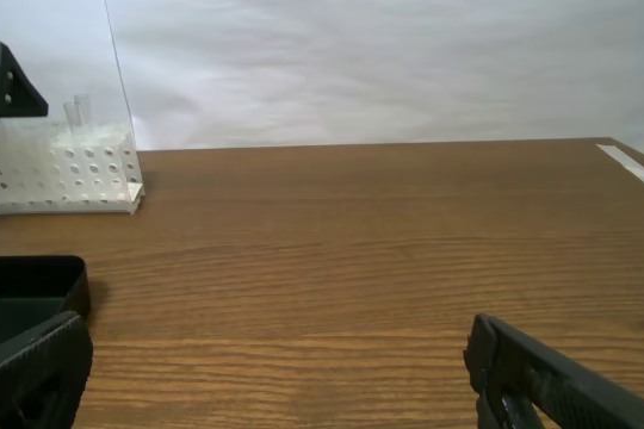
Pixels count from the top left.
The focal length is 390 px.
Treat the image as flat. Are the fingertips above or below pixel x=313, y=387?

The fingertips appear above pixel x=313, y=387 in the image.

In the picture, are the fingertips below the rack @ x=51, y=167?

Yes.

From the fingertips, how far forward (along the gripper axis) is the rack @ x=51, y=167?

0.308m from the fingertips.

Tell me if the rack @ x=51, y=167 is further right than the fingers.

No.

